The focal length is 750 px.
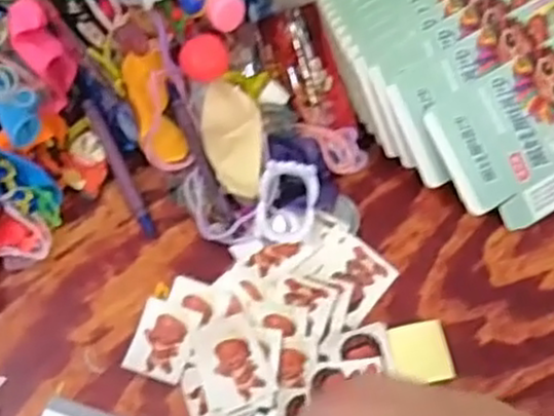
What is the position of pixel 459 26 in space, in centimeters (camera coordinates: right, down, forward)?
(9.7, -9.7, 40.2)

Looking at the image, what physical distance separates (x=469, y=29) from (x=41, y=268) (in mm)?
263

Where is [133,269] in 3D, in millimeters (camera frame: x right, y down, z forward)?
(-78, 34, 404)

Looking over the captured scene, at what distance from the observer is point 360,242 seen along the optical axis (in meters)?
0.402

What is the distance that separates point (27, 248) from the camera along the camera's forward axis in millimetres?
394

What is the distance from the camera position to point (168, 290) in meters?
0.397

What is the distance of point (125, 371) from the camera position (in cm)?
38.3

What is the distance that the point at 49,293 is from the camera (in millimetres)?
396

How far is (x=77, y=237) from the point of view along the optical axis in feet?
1.337

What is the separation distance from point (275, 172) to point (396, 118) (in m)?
0.069

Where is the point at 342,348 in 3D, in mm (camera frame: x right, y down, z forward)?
(33, 72, 385)

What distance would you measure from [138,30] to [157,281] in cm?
13.5

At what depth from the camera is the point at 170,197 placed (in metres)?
0.420

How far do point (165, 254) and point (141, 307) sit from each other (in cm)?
3.2

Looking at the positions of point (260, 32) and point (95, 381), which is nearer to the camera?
point (95, 381)

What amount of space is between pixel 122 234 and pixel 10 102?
0.304 ft

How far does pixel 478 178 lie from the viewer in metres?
0.404

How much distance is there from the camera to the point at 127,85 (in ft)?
1.250

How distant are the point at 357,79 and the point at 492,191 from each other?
0.095 metres
